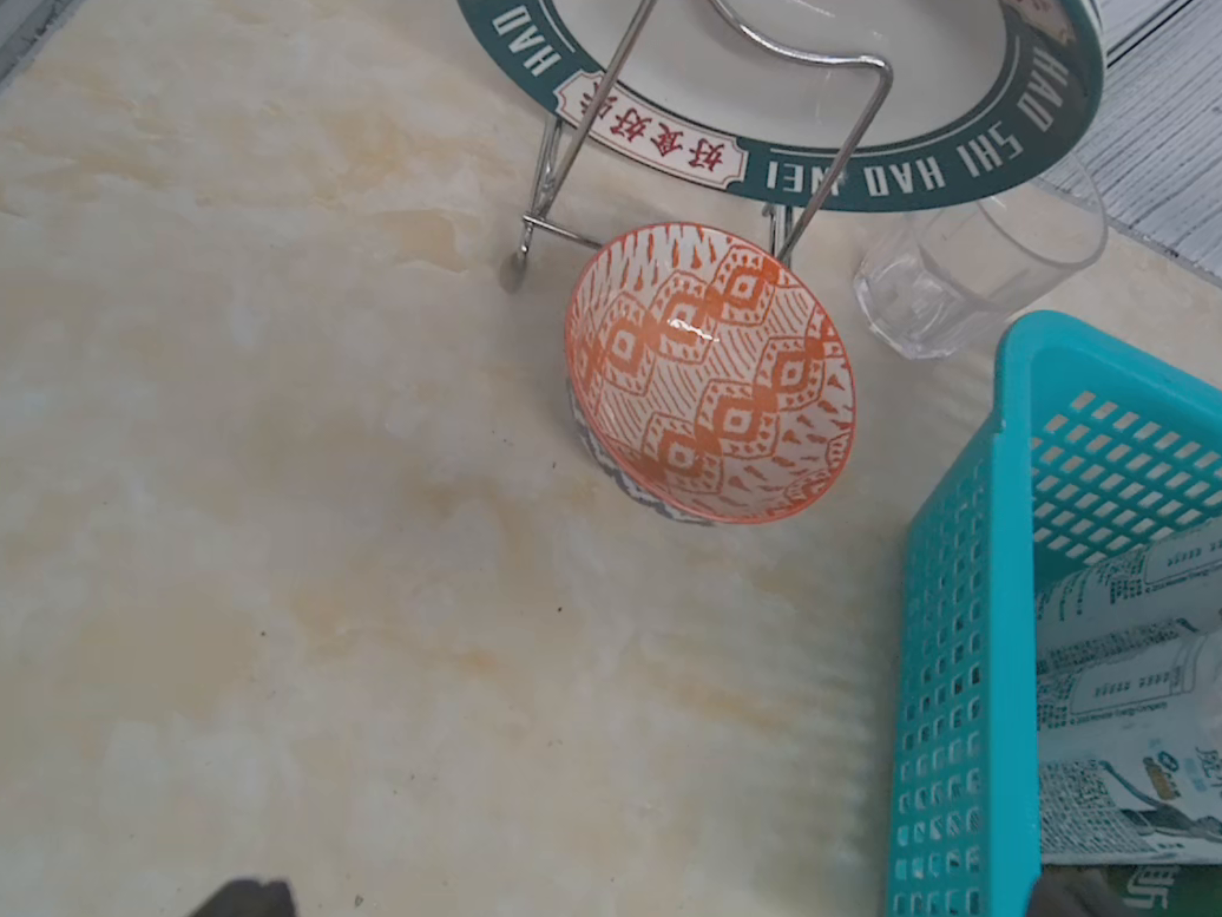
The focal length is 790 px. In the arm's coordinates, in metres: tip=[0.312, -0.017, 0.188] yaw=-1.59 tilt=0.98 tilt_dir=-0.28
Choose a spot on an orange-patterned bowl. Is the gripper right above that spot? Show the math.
Orange-patterned bowl: at (700, 338)
Spot straight below the gripper: (427, 885)
Error right in the picture ≈ 0.087 m
Error up in the picture ≈ 0.193 m
Picture right, in the arm's axes = (cos(yaw), sin(yaw)) = (cos(-1.59), sin(-1.59)) = (-0.019, -1.000)
Picture up, in the arm's axes = (-sin(yaw), cos(yaw)) = (1.000, -0.019)
Move = error right · picture right + error up · picture up = 0.087 · (-0.019, -1.000) + 0.193 · (1.000, -0.019) = (0.191, -0.091) m
New position = tip + move = (0.312, -0.017) + (0.191, -0.091) = (0.503, -0.108) m
Length of the move = √(0.191² + (-0.091)²) = 0.212 m
Lined up (within 0.02 m)? 0.212 ≥ 0.02, so no
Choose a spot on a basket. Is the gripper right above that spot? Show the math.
Basket: at (1117, 451)
Spot straight below the gripper: (427, 885)
Error right in the picture ≈ 0.245 m
Error up in the picture ≈ 0.146 m
Picture right, in the arm's axes = (cos(yaw), sin(yaw)) = (cos(-1.59), sin(-1.59)) = (-0.019, -1.000)
Picture up, in the arm's axes = (-sin(yaw), cos(yaw)) = (1.000, -0.019)
Move = error right · picture right + error up · picture up = 0.245 · (-0.019, -1.000) + 0.146 · (1.000, -0.019) = (0.141, -0.248) m
New position = tip + move = (0.312, -0.017) + (0.141, -0.248) = (0.453, -0.265) m
Length of the move = √(0.141² + (-0.248)²) = 0.285 m
Lined up (within 0.02 m)? 0.285 ≥ 0.02, so no
